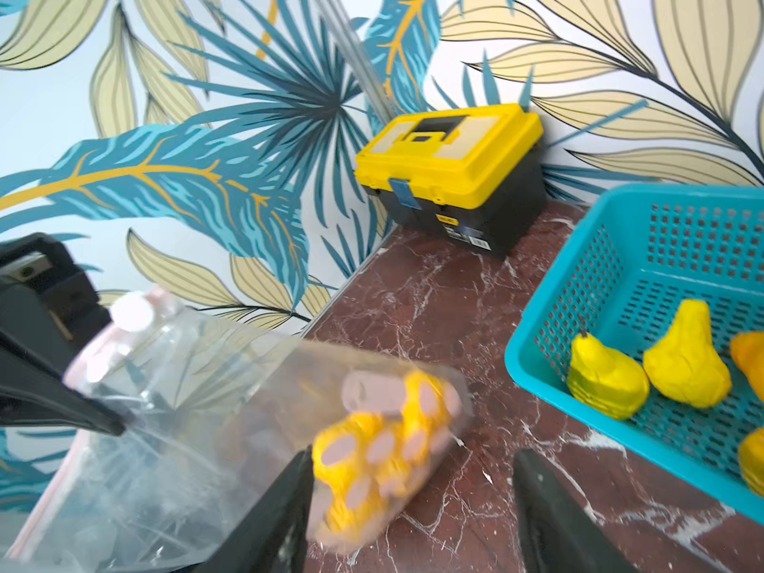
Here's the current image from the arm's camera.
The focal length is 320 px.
I need the approach-axis distance from the fingertips to the teal basket at (580,297). No need to be exact.
Close to 26 cm.
What lateral offset separates the yellow toolbox at (452,159) from the gripper's fingertips? No need to be exact.
Close to 6 cm to the right.
Does the TCP fall short of the yellow toolbox at (452,159) after 58 cm along its heading? Reply YES or NO.
NO
sideways offset the teal basket at (580,297) vs gripper
No need to be exact.
Estimate: 19 cm to the right.
